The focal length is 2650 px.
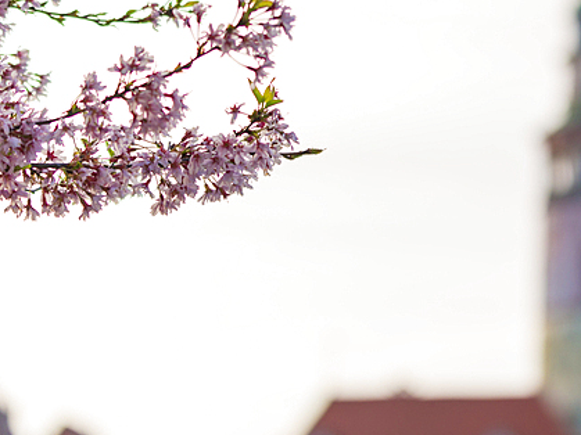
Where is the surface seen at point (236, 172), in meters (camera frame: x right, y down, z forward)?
(-0.20, -0.17, 10.01)

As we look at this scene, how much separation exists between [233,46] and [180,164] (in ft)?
1.63

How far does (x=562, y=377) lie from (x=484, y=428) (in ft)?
9.04

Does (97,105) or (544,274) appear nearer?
(97,105)

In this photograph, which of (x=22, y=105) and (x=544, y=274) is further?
(x=544, y=274)

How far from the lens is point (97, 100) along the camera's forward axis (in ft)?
32.7

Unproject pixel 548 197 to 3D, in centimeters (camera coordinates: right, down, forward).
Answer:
(765, -59, 7833)

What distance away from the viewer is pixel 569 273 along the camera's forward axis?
3013 inches

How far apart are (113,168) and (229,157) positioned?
440mm

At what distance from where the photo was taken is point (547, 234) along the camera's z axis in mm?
77855

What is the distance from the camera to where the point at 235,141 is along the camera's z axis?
9.99m

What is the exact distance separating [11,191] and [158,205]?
559 millimetres

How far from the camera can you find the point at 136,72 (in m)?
9.99

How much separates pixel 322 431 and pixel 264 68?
66986mm

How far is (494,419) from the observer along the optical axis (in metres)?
75.5

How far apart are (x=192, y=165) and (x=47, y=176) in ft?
1.77

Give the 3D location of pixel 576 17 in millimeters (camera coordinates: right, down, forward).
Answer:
(8601, -6038, 79430)

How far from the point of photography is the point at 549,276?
3039 inches

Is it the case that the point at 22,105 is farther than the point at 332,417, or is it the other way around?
the point at 332,417

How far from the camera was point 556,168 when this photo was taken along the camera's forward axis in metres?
78.8

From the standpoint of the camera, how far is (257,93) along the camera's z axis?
9873mm
